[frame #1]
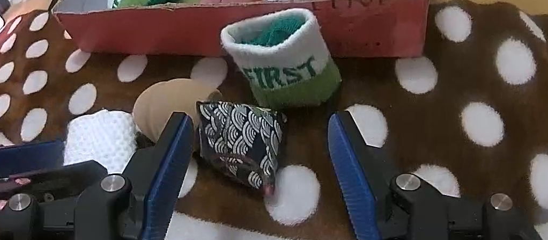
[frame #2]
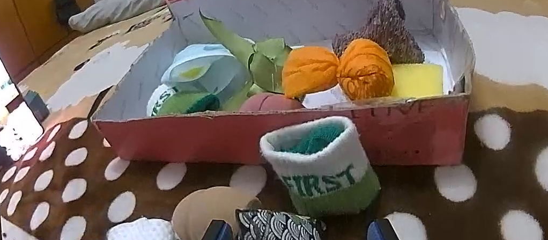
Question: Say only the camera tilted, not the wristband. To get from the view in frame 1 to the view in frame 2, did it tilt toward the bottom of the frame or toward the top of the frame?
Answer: toward the top of the frame

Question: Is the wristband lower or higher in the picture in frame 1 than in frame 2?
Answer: higher

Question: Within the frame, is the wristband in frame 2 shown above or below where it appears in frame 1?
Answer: below

